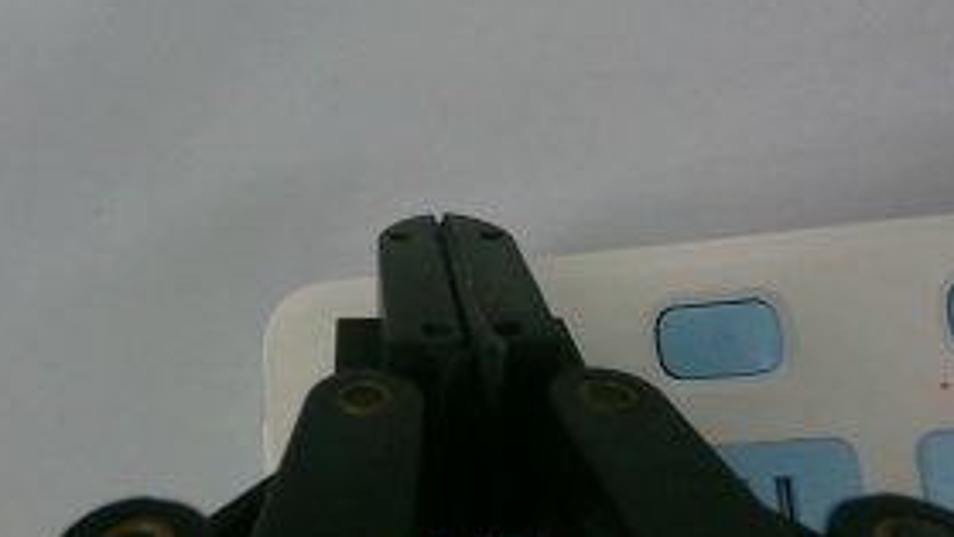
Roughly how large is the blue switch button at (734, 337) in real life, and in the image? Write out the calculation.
Physical span ~ 1.8 cm
Opposite edges: (657, 345), (779, 334)
Span in the image = sqrt((779 - 657)**2 + (345 - 334)**2) = 122 px
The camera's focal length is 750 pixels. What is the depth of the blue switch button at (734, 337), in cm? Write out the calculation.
Distance = focal length * physical span / span in the image = 750 * 1.8 / 122 = 11.1 cm
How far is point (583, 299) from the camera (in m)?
0.120
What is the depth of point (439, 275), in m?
0.092
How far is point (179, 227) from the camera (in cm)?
16.5
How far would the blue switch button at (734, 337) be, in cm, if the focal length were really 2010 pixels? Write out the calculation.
Distance = focal length * physical span / span in the image = 2010 * 1.8 / 122 = 29.7 cm
